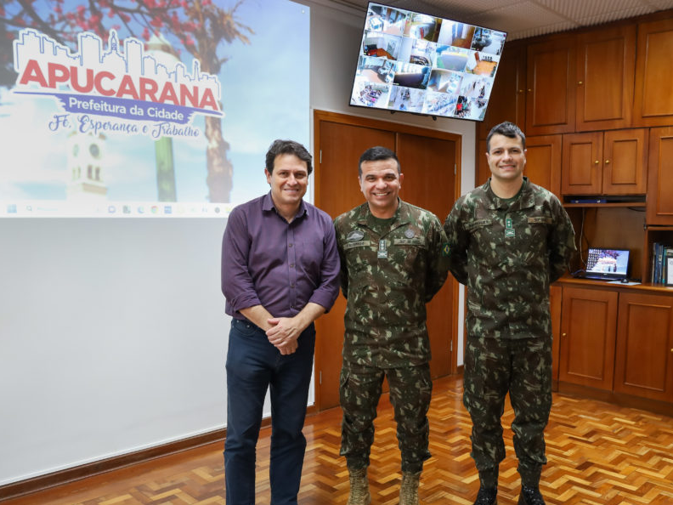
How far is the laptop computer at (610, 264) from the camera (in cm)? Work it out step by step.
Edge pixels: (586, 263), (628, 263)
Physical span ≈ 32.4 cm
Span in pixels = 628 − 586 = 42 px
Focal length ≈ 600 px
Distance from the camera = focal length × physical span / span in pixels = 600 × 32.4 / 42 = 462.9 cm
